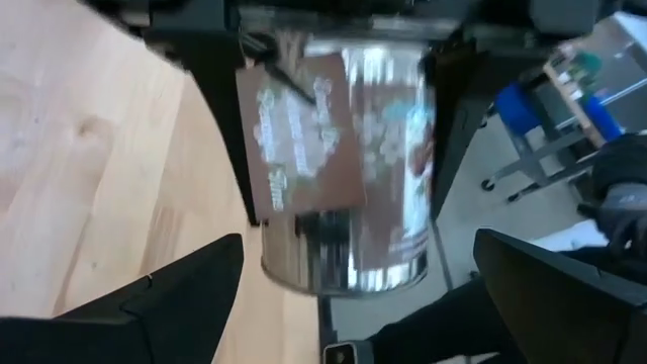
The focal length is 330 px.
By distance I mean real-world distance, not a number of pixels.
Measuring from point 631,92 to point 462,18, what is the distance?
5579 millimetres

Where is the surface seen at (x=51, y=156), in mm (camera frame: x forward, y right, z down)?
(273, -232, -25)

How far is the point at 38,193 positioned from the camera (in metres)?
0.255

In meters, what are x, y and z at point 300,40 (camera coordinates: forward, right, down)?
(0.105, -0.008, -0.047)

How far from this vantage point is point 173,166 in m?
0.340

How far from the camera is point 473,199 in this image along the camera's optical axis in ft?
9.547

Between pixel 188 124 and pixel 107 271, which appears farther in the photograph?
pixel 188 124

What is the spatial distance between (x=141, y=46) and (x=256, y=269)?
0.985 ft

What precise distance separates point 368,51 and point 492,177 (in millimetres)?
3409

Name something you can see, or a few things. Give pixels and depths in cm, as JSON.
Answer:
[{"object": "holder", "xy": [350, 176], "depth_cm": 11.1}]

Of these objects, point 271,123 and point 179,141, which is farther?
point 179,141

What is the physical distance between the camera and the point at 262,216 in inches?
4.28

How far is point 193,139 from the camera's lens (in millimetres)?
372

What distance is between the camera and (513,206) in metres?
3.343

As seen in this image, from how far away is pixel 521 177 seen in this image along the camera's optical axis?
12.366ft

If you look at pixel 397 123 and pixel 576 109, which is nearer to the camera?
pixel 397 123

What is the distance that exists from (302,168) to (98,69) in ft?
1.138

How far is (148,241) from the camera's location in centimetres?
28.9
